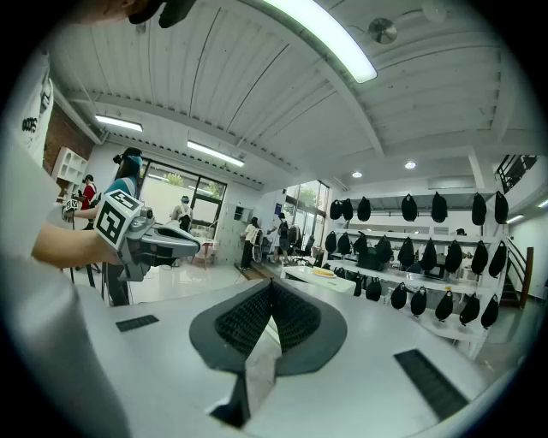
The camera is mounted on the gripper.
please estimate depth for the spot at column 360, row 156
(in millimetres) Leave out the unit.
1942
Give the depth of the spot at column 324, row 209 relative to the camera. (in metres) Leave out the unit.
6.748
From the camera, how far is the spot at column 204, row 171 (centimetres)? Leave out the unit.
381.1
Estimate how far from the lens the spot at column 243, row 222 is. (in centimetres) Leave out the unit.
396.9
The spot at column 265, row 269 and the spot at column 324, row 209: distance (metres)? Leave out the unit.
4.766
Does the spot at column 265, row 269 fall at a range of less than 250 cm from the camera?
No.
